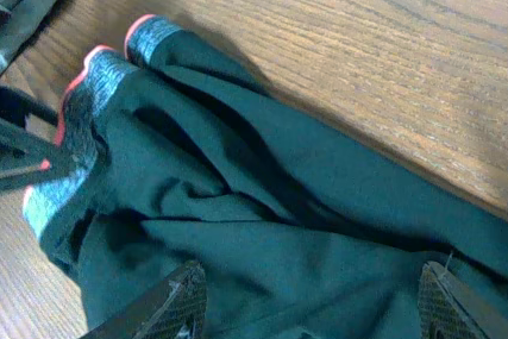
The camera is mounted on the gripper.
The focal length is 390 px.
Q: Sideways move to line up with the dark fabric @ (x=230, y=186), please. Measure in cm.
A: 5.3 centimeters left
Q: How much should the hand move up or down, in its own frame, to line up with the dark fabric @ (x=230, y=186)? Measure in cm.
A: 5.0 centimeters down
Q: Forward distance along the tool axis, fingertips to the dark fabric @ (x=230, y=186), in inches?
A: 5.5 inches
